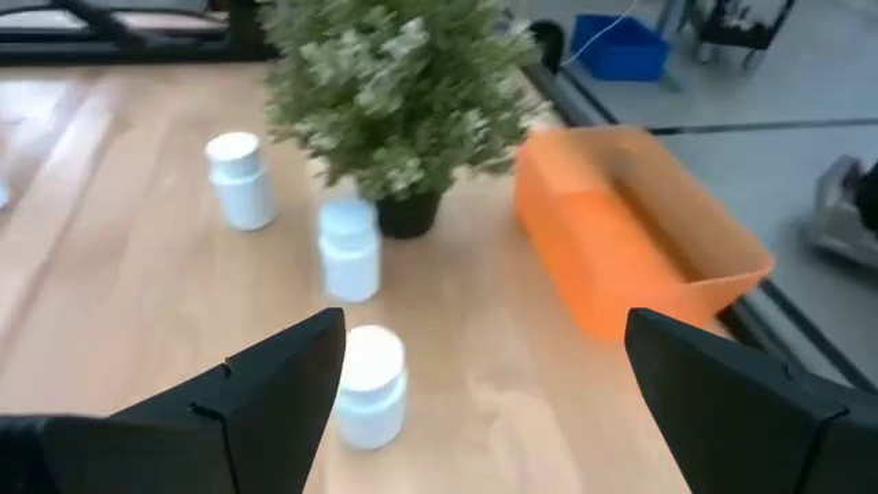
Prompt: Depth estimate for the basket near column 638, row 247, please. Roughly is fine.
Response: 39 cm.

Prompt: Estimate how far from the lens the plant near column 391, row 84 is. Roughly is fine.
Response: 23 cm.

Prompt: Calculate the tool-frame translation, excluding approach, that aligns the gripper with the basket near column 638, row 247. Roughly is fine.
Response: Right 16 cm / down 8 cm.

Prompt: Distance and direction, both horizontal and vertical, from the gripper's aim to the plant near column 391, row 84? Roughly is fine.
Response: Left 4 cm / up 5 cm.

